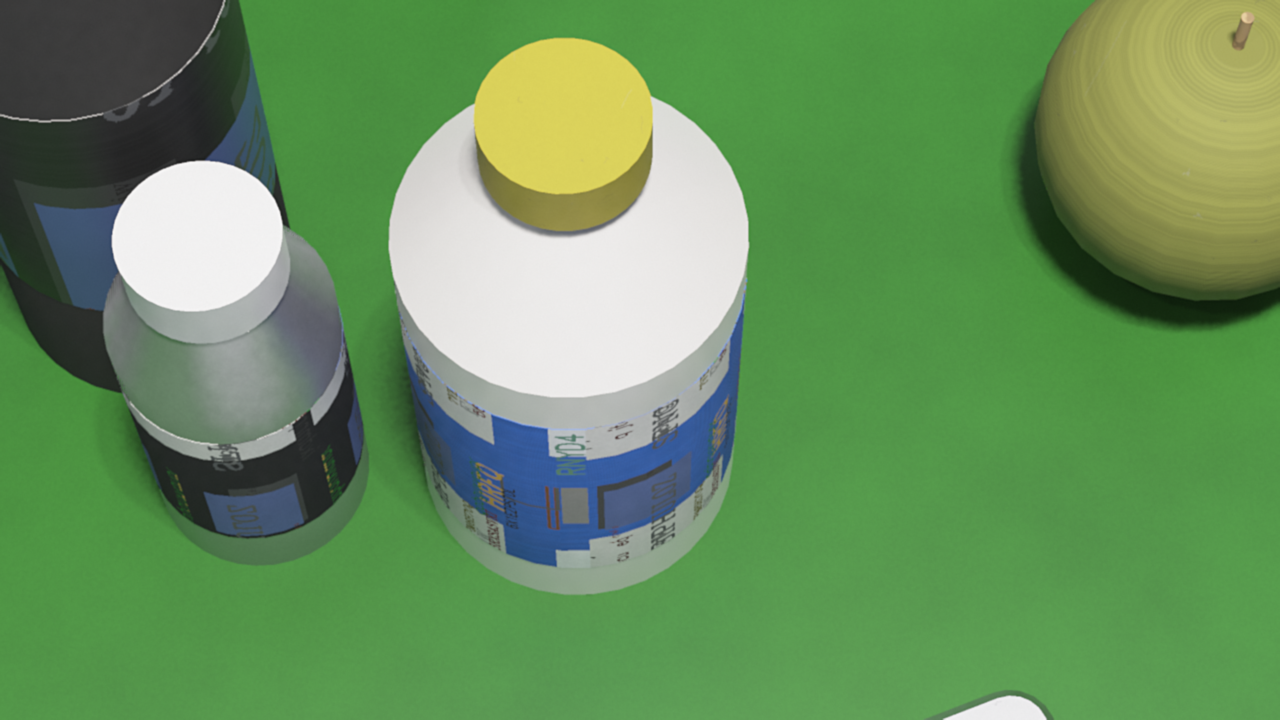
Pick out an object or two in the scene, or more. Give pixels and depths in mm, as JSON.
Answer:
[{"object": "bottle", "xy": [572, 320], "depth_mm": 506}]

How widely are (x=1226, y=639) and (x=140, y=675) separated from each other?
0.220 m

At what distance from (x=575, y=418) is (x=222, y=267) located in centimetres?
6.8

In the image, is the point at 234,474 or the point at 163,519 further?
the point at 163,519

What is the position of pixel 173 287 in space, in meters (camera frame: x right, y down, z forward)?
(-0.082, -0.013, 0.514)

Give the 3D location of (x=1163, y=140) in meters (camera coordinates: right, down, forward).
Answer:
(0.103, -0.043, 0.578)

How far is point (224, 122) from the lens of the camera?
0.548 m

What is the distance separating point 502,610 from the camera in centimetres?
59.9

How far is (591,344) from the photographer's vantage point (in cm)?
50.8

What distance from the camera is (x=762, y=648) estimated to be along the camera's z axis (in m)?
0.595

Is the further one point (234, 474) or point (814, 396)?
point (814, 396)

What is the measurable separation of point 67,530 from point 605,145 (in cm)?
17.9

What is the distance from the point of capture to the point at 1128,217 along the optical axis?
1.928 ft

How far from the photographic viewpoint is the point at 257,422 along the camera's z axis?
542 mm

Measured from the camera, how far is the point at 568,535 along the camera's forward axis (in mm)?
571

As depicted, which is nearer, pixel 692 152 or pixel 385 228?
pixel 692 152

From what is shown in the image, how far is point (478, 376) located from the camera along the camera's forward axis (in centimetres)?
51.5

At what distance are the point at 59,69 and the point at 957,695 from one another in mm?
220
